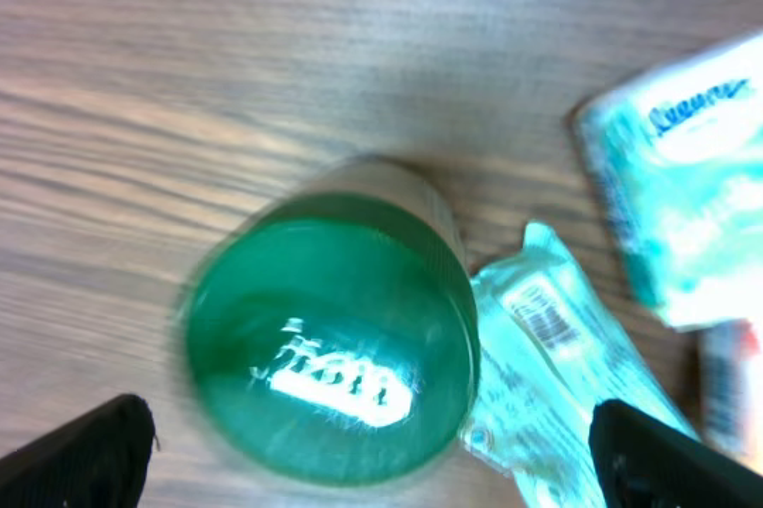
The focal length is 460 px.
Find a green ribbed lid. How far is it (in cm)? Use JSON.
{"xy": [332, 343], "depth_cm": 9.3}
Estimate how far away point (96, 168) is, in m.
0.176
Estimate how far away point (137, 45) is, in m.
0.160
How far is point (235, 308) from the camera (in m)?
0.093
